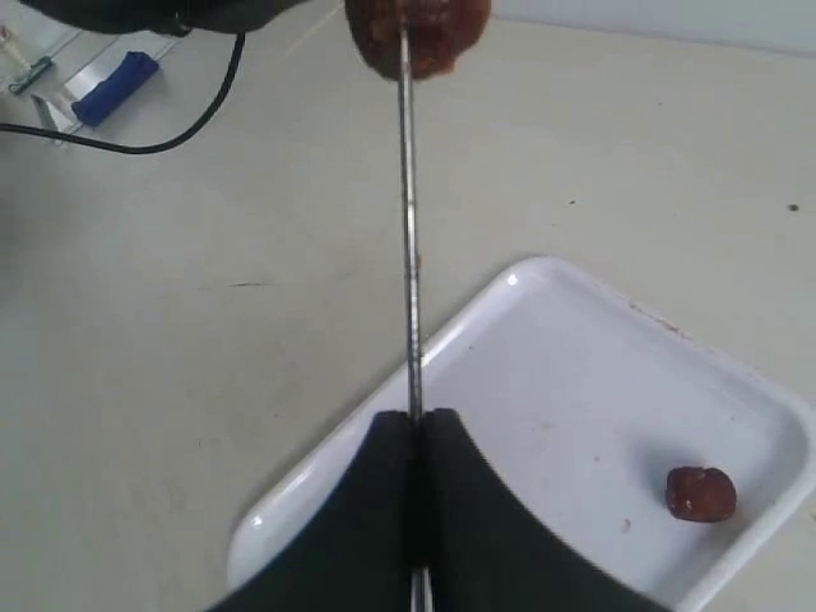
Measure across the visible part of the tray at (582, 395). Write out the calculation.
Physical size ≈ 19.3 cm
Edge pixels: (447, 325), (775, 530)
Size in pixels = √((775 − 447)² + (530 − 325)²) = 387 px
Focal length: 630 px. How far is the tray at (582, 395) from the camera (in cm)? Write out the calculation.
Distance = focal length × physical size ÷ size in pixels = 630 × 19.3 ÷ 387 = 31.4 cm
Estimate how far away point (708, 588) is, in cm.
23.7
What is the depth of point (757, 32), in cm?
39.5
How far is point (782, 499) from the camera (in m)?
0.243
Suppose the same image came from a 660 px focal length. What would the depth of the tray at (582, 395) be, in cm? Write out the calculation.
Distance = focal length × physical size ÷ size in pixels = 660 × 19.3 ÷ 387 = 32.9 cm
